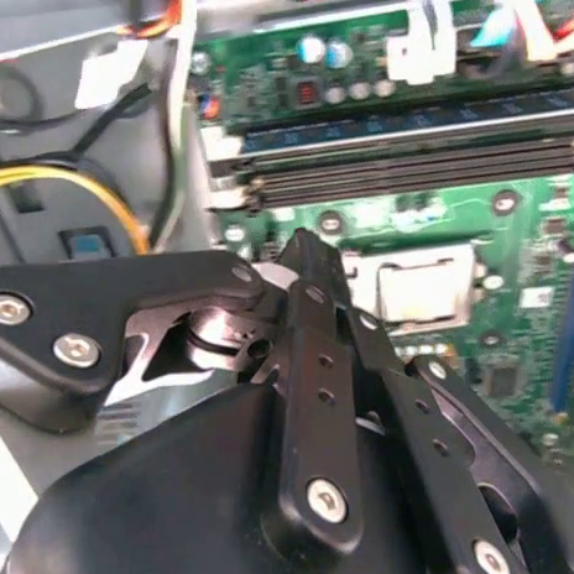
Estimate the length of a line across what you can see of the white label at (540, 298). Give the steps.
True size ~ 1.5 cm
Opposite edges: (521, 298), (552, 298)
Size in the image = 552 - 521 = 31 px
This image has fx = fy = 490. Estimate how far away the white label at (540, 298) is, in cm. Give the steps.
Distance from the camera = focal length * true size / size in the image = 490 * 1.5 / 31 = 23.7 cm
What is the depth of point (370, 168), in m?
0.201
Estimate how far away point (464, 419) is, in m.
0.110
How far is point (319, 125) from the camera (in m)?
0.188
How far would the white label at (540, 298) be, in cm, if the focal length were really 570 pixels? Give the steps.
Distance from the camera = focal length * true size / size in the image = 570 * 1.5 / 31 = 27.6 cm
